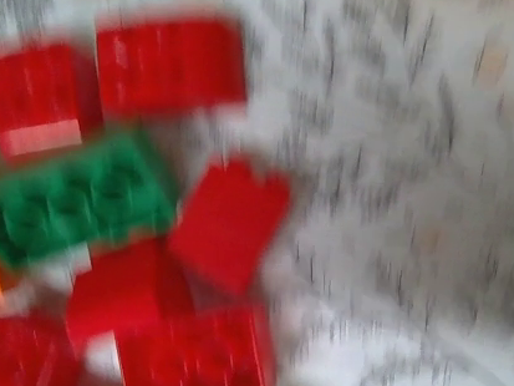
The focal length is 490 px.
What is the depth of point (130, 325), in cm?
15.4
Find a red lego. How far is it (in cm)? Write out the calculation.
Pixel: (234, 212)
Edges: (186, 199), (270, 241)
Size in pixels = sqrt((270 - 186)**2 + (241 - 199)**2) = 94 px
Actual size ~ 3.3 cm
Distance from the camera = focal length * actual size / size in pixels = 490 * 3.3 / 94 = 17.2 cm
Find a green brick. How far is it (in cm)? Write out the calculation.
Pixel: (110, 191)
Edges: (51, 160), (83, 242)
Size in pixels = sqrt((83 - 51)**2 + (242 - 160)**2) = 88 px
Actual size ~ 3.0 cm
Distance from the camera = focal length * actual size / size in pixels = 490 * 3.0 / 88 = 16.7 cm
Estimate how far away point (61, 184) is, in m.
0.16
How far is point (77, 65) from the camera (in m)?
0.17
